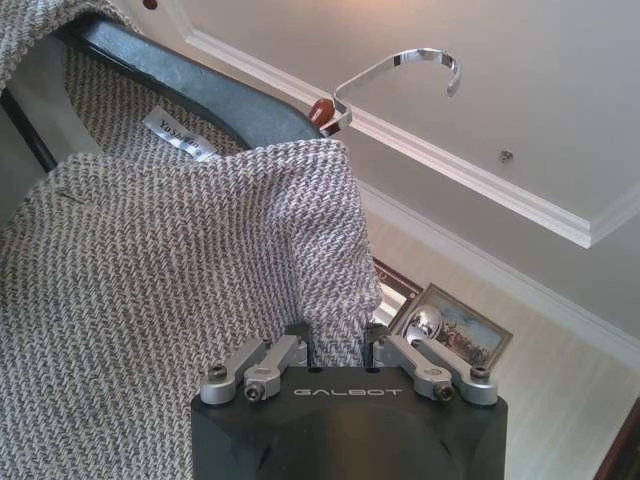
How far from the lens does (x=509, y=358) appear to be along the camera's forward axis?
3306 mm

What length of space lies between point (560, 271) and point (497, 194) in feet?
2.85

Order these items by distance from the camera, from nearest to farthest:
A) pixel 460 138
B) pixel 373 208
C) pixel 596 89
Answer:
pixel 596 89, pixel 460 138, pixel 373 208

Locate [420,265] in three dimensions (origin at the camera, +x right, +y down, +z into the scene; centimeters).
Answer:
(99.4, 21.1, 371.9)

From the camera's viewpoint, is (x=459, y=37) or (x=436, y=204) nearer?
(x=459, y=37)

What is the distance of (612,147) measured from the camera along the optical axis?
6.416 ft

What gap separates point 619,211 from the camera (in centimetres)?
221.1

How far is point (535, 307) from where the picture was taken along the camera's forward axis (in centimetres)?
340.4

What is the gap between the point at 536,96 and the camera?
198.8cm

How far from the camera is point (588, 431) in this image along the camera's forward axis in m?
3.02

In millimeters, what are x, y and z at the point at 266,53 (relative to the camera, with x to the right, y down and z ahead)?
(-429, -1662, 3412)

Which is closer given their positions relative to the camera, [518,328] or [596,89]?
[596,89]

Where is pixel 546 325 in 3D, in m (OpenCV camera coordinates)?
(1.981, 0.706, 3.340)

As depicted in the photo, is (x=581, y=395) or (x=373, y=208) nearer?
(x=581, y=395)

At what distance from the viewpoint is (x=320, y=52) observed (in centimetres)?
288.0

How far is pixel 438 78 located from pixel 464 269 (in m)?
1.90

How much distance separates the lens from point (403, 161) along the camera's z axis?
10.403 feet

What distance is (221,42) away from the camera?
376.9cm

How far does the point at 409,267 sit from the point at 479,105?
5.816 ft

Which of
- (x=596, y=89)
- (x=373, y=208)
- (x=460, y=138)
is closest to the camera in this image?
(x=596, y=89)

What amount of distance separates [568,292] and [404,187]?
1.61m

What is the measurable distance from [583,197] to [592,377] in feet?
5.49

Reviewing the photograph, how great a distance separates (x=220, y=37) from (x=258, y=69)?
21.13 inches
